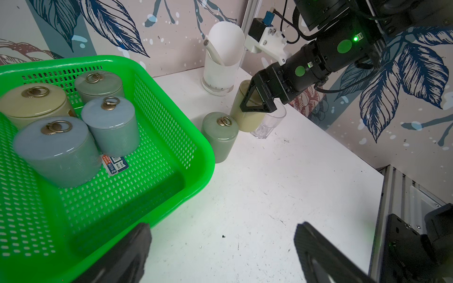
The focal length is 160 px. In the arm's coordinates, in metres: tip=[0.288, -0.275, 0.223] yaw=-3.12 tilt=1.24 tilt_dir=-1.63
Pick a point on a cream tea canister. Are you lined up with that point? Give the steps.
Cream tea canister: pixel (245, 119)
Spot straight below the gripper: (190, 272)
Gap right in the image ≈ 0.077 m
Gap up in the image ≈ 0.246 m
Image right, in the arm's axes = (cos(yaw), sin(yaw)) = (cos(-3.12), sin(-3.12)) = (-1.000, -0.022)
Image up, in the arm's axes = (-sin(yaw), cos(yaw)) = (0.022, -1.000)
Move = gap right · image right + gap up · image up = 0.077 · (-1.000, -0.022) + 0.246 · (0.022, -1.000) = (-0.072, -0.248) m
New position = tip + move = (0.288, -0.275) + (-0.072, -0.248) = (0.216, -0.523) m
Distance to move = √((-0.072)² + (-0.248)²) = 0.258 m
Lined up (within 0.02 m)? 0.258 ≥ 0.02, so no
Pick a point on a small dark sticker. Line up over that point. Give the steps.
Small dark sticker: pixel (115, 165)
Spot straight below the gripper: (190, 272)
Gap right in the image ≈ -0.170 m
Gap up in the image ≈ 0.151 m
Image right, in the arm's axes = (cos(yaw), sin(yaw)) = (cos(-3.12), sin(-3.12)) = (-1.000, -0.022)
Image up, in the arm's axes = (-sin(yaw), cos(yaw)) = (0.022, -1.000)
Move = gap right · image right + gap up · image up = -0.170 · (-1.000, -0.022) + 0.151 · (0.022, -1.000) = (0.173, -0.147) m
New position = tip + move = (0.288, -0.275) + (0.173, -0.147) = (0.461, -0.422) m
Distance to move = √(0.173² + (-0.147)²) = 0.227 m
Already lined up (within 0.02 m)? 0.227 ≥ 0.02, so no
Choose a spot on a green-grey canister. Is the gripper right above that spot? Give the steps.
Green-grey canister: pixel (219, 137)
Spot straight below the gripper: (190, 272)
Gap right in the image ≈ 0.020 m
Gap up in the image ≈ 0.190 m
Image right, in the arm's axes = (cos(yaw), sin(yaw)) = (cos(-3.12), sin(-3.12)) = (-1.000, -0.022)
Image up, in the arm's axes = (-sin(yaw), cos(yaw)) = (0.022, -1.000)
Move = gap right · image right + gap up · image up = 0.020 · (-1.000, -0.022) + 0.190 · (0.022, -1.000) = (-0.016, -0.190) m
New position = tip + move = (0.288, -0.275) + (-0.016, -0.190) = (0.272, -0.465) m
Distance to move = √((-0.016)² + (-0.190)²) = 0.191 m
Lined up (within 0.02 m)? 0.191 ≥ 0.02, so no
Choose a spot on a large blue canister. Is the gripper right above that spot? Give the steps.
Large blue canister: pixel (56, 149)
Spot straight below the gripper: (190, 272)
Gap right in the image ≈ -0.209 m
Gap up in the image ≈ 0.112 m
Image right, in the arm's axes = (cos(yaw), sin(yaw)) = (cos(-3.12), sin(-3.12)) = (-1.000, -0.022)
Image up, in the arm's axes = (-sin(yaw), cos(yaw)) = (0.022, -1.000)
Move = gap right · image right + gap up · image up = -0.209 · (-1.000, -0.022) + 0.112 · (0.022, -1.000) = (0.211, -0.107) m
New position = tip + move = (0.288, -0.275) + (0.211, -0.107) = (0.499, -0.382) m
Distance to move = √(0.211² + (-0.107)²) = 0.237 m
Lined up (within 0.02 m)? 0.237 ≥ 0.02, so no
